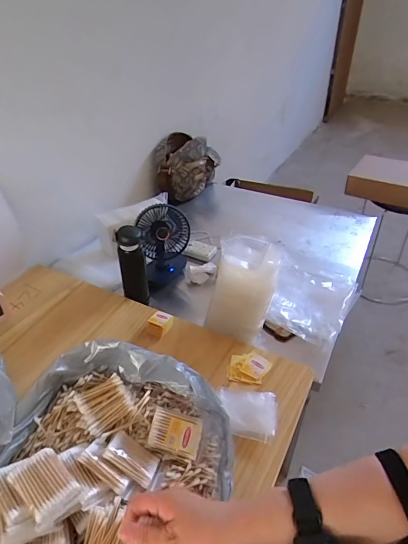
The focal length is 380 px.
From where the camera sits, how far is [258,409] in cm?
67.6

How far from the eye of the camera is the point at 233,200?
1.58 meters

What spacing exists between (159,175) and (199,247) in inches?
16.41

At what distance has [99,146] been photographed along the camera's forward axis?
4.477 ft

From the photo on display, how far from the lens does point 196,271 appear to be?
1.07m

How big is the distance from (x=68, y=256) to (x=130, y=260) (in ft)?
1.05

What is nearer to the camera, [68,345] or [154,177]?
[68,345]

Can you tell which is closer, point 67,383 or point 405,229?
point 67,383

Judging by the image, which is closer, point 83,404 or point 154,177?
point 83,404

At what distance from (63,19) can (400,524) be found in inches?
45.10

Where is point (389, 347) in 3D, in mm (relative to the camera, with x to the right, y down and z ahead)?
(745, 303, 1535)

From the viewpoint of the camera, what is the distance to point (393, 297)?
1.75 m

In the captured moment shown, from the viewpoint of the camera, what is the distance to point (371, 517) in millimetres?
379

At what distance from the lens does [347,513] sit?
0.38 metres

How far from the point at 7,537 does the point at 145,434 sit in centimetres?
20.4

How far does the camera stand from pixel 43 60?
107.7 cm

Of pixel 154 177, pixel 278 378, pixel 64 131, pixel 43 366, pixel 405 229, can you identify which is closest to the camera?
pixel 278 378

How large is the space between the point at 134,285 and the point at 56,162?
0.72 metres

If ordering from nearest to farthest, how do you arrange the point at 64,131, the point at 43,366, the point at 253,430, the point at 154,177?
the point at 253,430 < the point at 43,366 < the point at 64,131 < the point at 154,177

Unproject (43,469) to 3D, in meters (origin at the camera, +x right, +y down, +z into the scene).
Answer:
(-0.202, 0.248, 0.481)

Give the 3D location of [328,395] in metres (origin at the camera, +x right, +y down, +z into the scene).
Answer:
(0.433, 0.431, 1.330)

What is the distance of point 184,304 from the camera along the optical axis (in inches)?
47.24

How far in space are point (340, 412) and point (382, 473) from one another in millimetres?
944
